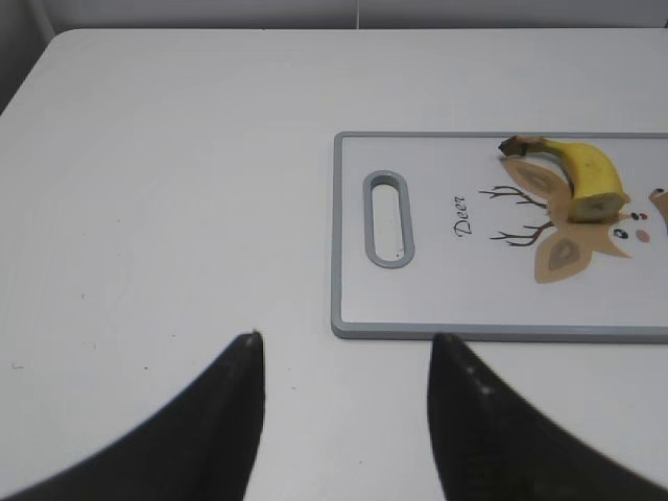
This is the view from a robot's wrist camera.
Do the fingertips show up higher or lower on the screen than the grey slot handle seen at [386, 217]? lower
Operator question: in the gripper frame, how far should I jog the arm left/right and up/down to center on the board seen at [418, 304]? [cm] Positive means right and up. [5.7, -11.2]
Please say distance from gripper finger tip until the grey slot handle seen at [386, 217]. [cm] 33.2
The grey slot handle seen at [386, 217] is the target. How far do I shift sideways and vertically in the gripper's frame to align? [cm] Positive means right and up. [3.9, -7.0]
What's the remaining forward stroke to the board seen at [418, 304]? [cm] 24.2
